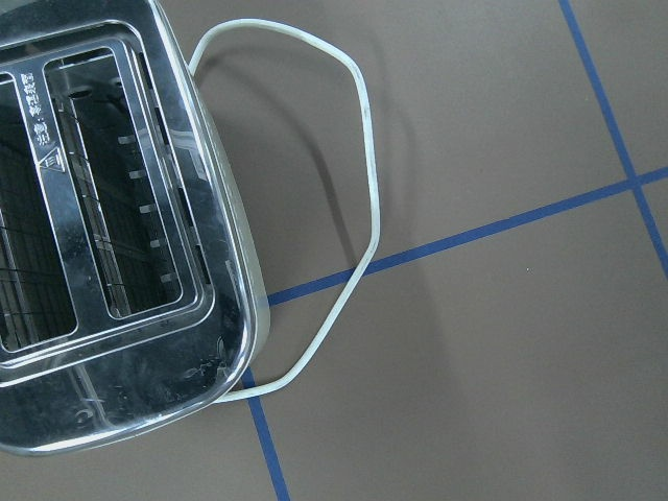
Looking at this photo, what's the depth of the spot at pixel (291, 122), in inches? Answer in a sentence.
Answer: The spot at pixel (291, 122) lies at roughly 17.4 in from the camera.
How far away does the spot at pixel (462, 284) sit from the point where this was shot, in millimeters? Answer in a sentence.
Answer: In camera coordinates, the spot at pixel (462, 284) has a depth of 438 mm.
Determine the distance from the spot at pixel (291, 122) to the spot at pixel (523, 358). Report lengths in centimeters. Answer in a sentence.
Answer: Going straight from the spot at pixel (291, 122) to the spot at pixel (523, 358) covers 29.9 cm.
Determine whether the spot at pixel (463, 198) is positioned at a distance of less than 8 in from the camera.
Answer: no
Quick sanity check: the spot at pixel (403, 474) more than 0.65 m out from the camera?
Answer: no
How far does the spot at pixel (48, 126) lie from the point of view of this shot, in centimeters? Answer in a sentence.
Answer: Seen from the camera, the spot at pixel (48, 126) lies at a depth of 25.1 cm.
